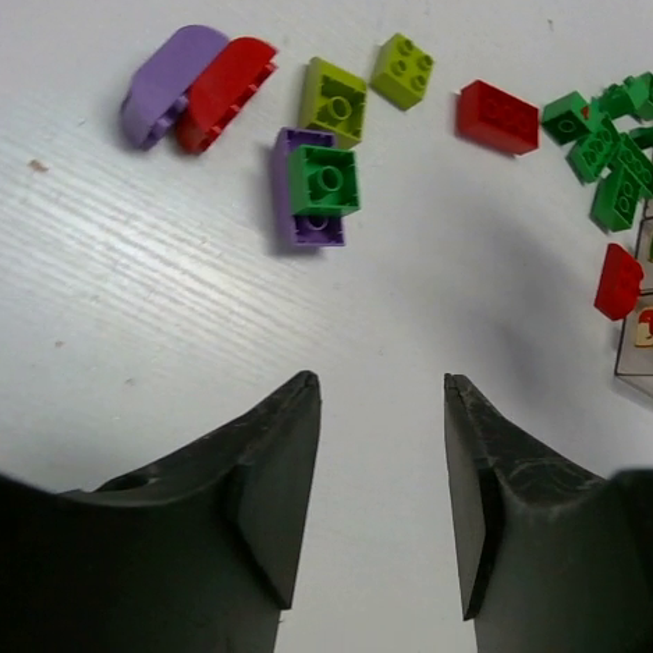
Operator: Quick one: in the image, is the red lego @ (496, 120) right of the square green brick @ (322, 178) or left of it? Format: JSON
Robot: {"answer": "right"}
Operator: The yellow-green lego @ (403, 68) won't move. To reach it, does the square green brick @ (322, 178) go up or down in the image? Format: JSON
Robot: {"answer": "up"}
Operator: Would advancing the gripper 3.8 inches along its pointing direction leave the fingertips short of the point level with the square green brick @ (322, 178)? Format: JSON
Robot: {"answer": true}
